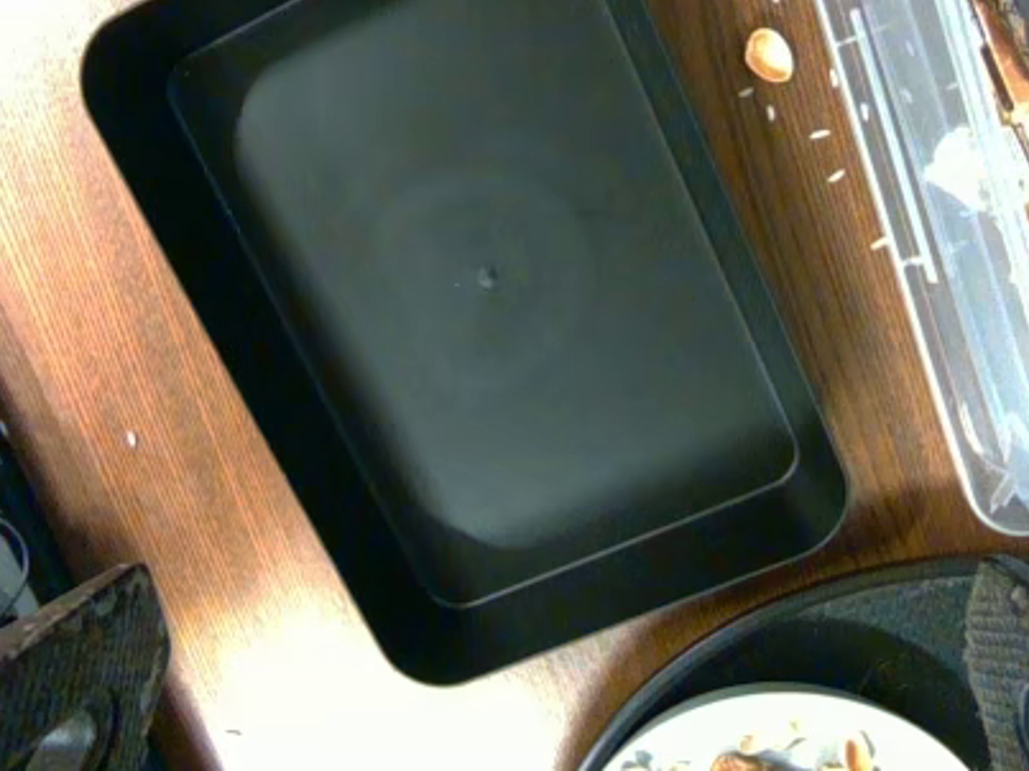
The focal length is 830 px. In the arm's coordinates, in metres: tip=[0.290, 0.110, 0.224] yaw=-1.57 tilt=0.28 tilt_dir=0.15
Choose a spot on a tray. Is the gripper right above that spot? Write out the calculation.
Tray: at (391, 108)
Where the gripper would land: (596, 294)
Offset right in the image ≈ -0.078 m
Offset up in the image ≈ 0.071 m
Image right, in the arm's axes = (cos(yaw), sin(yaw)) = (cos(-1.57), sin(-1.57)) = (0.001, -1.000)
Image up, in the arm's axes = (-sin(yaw), cos(yaw)) = (1.000, 0.001)
Move = offset right · image right + offset up · image up = -0.078 · (0.001, -1.000) + 0.071 · (1.000, 0.001) = (0.071, 0.078) m
Goal = tip + move = (0.290, 0.110) + (0.071, 0.078) = (0.361, 0.188) m
Distance to move = √(0.071² + 0.078²) = 0.105 m
Lined up (within 0.02 m)? 0.105 ≥ 0.02, so no
